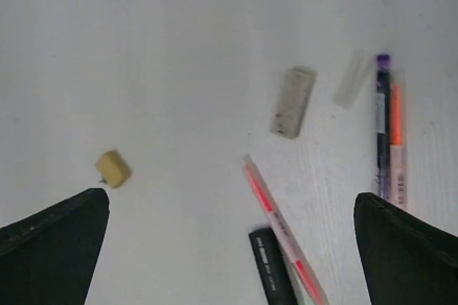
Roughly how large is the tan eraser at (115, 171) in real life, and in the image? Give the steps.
Physical size ≈ 3.5 cm
Endpoints: (102, 154), (123, 182)
Apparent size = √((123 - 102)² + (182 - 154)²) = 35 px
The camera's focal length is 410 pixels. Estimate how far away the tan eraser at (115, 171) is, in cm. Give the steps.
Depth = focal length × physical size / apparent size = 410 × 3.5 / 35 = 41.0 cm
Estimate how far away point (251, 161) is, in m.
0.361
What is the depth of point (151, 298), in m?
0.431
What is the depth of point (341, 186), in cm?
33.3
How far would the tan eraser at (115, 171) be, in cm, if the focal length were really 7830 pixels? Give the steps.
Depth = focal length × physical size / apparent size = 7830 × 3.5 / 35 = 783.0 cm
